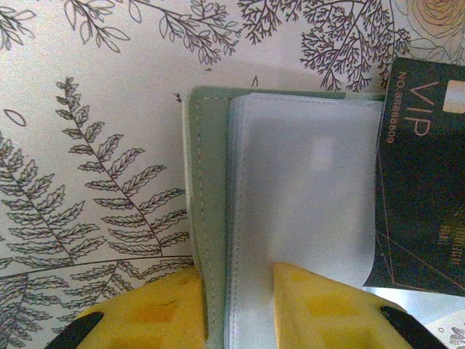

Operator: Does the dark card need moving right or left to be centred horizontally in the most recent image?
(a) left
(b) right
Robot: (a) left
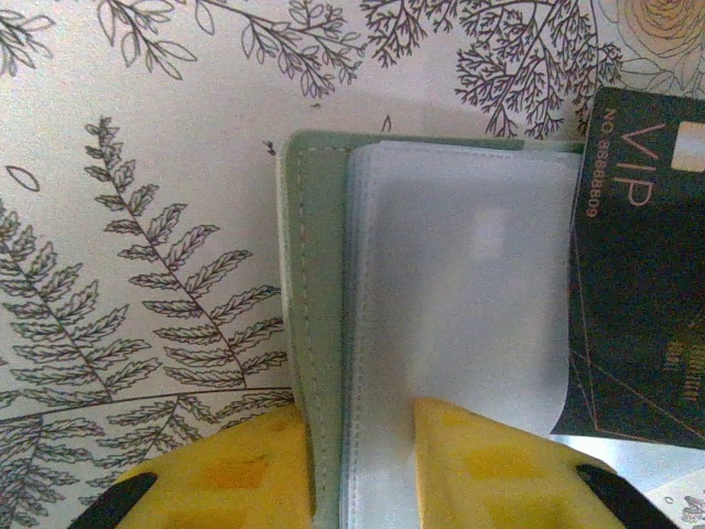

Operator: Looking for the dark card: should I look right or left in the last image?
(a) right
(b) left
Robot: (a) right
